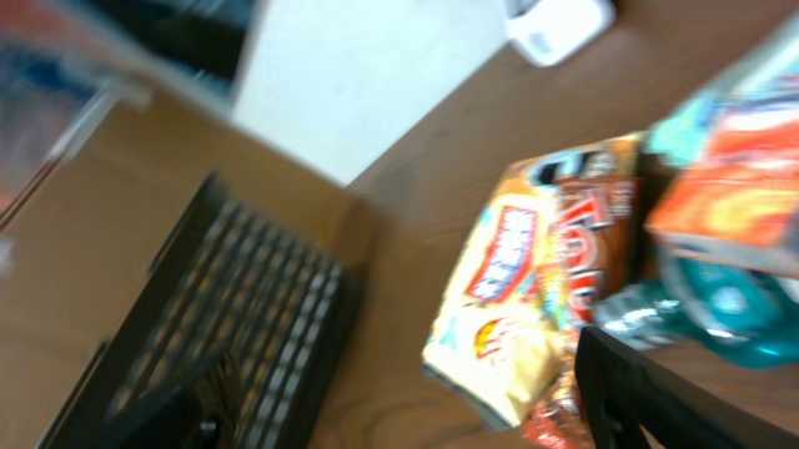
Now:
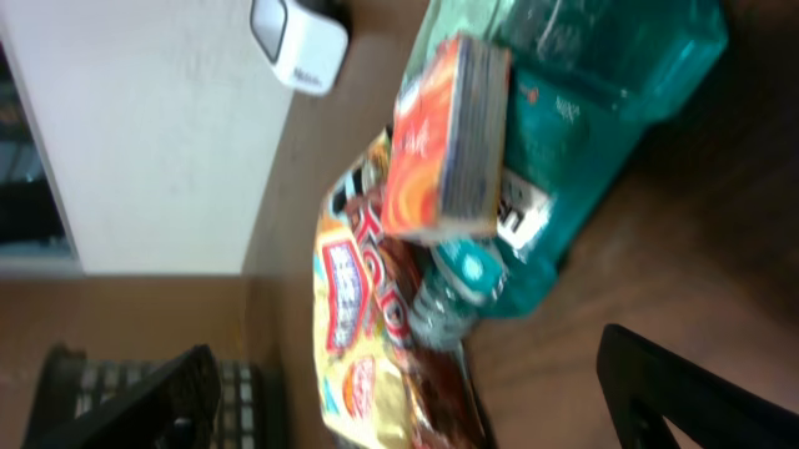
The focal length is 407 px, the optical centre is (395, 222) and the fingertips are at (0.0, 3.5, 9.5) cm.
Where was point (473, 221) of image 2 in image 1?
out of view
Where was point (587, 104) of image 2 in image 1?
out of view
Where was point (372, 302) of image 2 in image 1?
[540, 276]
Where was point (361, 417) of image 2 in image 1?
[491, 367]
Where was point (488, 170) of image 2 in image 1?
out of view
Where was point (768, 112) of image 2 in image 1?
out of view
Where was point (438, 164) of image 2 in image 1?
out of view
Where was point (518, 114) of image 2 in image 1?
out of view
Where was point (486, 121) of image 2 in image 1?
out of view
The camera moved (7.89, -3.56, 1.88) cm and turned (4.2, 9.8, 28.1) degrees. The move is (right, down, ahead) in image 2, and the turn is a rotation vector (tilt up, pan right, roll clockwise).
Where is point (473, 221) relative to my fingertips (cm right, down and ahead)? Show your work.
Same point in image 1: out of view, so can't triangulate
Estimated depth ≈ 13.7 cm
Right of the camera = (x - centre x) * depth / focal length = (473 - 395) * 13.7 / 407 = 2.6 cm
Down from the camera = (y - centre y) * depth / focal length = (221 - 222) * 13.7 / 407 = 0.0 cm
Offset = (right, down, depth) - fingertips = (2.6, 0.0, 13.7) - (0.0, 3.5, 9.5) = (2.6, -3.5, 4.2) cm
Between the fingers? no
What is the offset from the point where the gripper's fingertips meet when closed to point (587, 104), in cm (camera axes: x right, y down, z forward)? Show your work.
Same point in image 1: out of view, so can't triangulate
Estimated depth ≈ 12.7 cm
Right of the camera = (x - centre x) * depth / focal length = (587 - 395) * 12.7 / 407 = 6.0 cm
Down from the camera = (y - centre y) * depth / focal length = (104 - 222) * 12.7 / 407 = -3.7 cm
Offset = (right, down, depth) - fingertips = (6.0, -3.7, 12.7) - (0.0, 3.5, 9.5) = (6.0, -7.2, 3.2) cm
Between the fingers? no
